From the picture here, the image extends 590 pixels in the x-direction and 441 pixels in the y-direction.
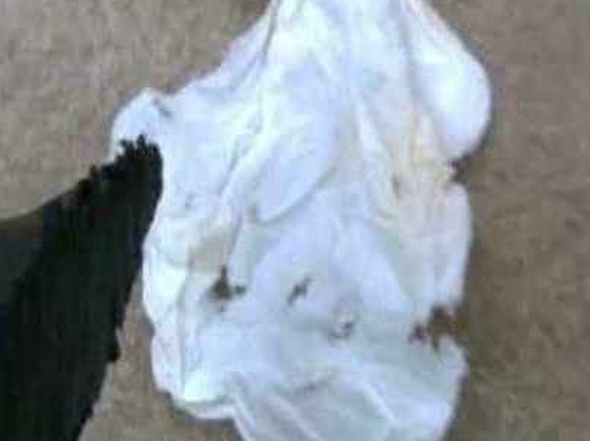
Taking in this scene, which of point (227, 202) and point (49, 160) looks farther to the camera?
point (49, 160)

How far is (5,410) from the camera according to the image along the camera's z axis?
0.269 feet

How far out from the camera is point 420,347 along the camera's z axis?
152 mm

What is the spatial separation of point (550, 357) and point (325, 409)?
0.052 metres

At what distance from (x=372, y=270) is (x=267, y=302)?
25 mm

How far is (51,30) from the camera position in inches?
8.73

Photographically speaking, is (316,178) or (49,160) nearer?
(316,178)

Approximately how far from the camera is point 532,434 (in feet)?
0.511

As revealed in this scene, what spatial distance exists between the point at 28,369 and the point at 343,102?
0.101m

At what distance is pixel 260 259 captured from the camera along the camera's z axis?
0.171m

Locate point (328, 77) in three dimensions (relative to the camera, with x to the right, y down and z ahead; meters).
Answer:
(0.009, -0.026, 0.174)

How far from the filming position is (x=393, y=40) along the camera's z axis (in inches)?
6.85

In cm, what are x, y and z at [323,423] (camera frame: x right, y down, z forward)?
(0.7, 3.2, 15.5)

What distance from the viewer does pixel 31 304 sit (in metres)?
0.088

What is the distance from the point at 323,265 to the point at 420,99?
40 mm

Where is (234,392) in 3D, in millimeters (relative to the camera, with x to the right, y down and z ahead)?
(-12, 29, 166)

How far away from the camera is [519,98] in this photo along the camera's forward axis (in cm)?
18.0

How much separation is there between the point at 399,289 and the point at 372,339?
1.0 centimetres

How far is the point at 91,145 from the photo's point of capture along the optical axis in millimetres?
206

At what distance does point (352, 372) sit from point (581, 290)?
0.186ft
